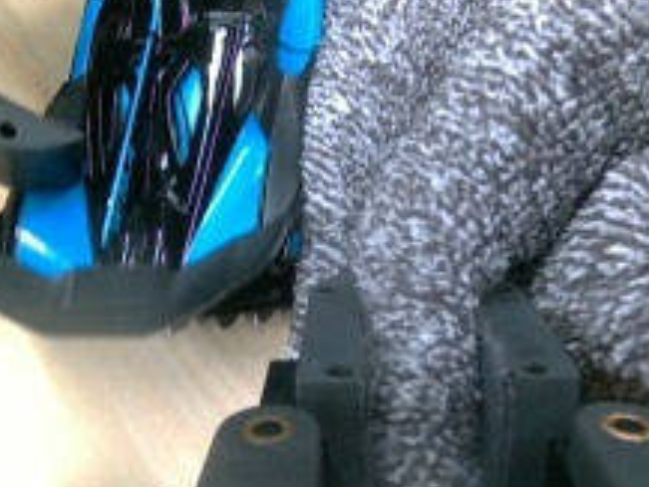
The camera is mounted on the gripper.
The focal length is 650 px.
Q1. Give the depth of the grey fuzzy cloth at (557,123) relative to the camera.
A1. Approximately 8.0cm.

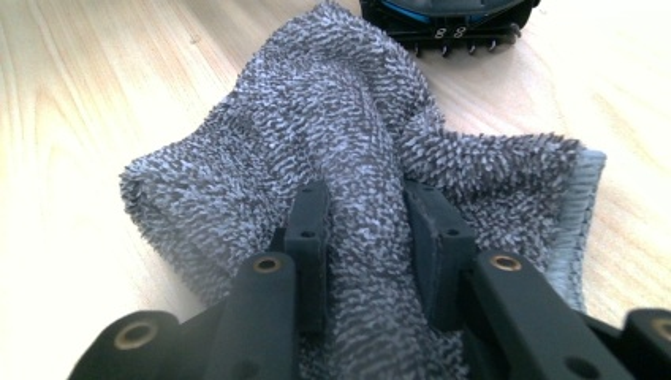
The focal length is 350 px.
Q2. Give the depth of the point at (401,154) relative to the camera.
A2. Approximately 10.1cm.

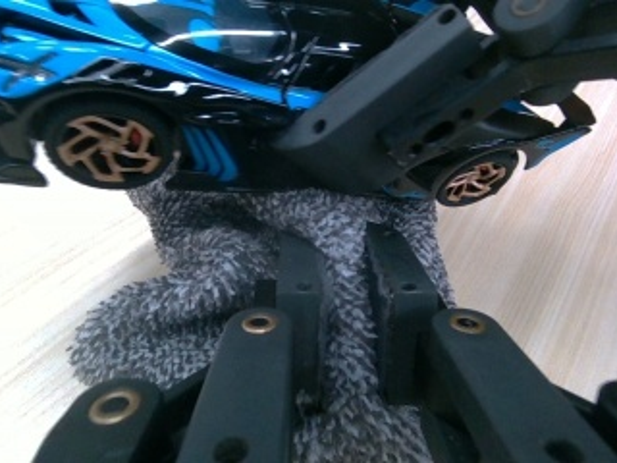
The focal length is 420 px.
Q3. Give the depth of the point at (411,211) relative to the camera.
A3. Approximately 10.4cm.

